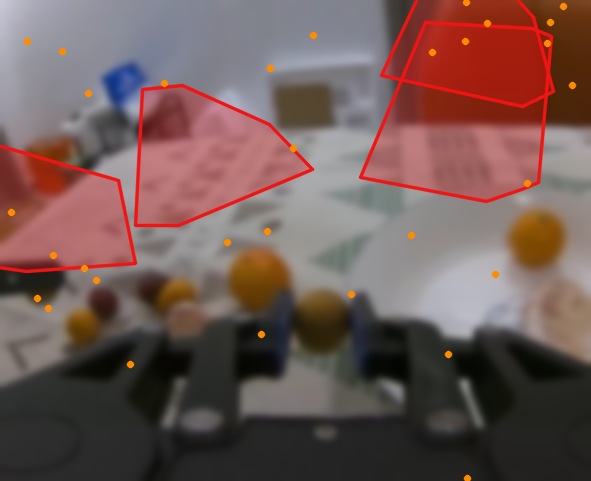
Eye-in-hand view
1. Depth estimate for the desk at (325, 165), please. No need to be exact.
42 cm.
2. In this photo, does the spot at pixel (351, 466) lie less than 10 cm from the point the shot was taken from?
Yes.
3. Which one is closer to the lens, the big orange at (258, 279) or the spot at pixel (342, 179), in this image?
The big orange at (258, 279).
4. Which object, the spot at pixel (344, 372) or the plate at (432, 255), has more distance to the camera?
The plate at (432, 255).
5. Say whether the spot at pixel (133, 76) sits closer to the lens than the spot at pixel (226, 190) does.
No.
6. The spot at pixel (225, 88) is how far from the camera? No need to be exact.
180 cm.
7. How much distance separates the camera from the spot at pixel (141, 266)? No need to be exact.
33 cm.
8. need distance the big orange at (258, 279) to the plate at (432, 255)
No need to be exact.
11 cm.
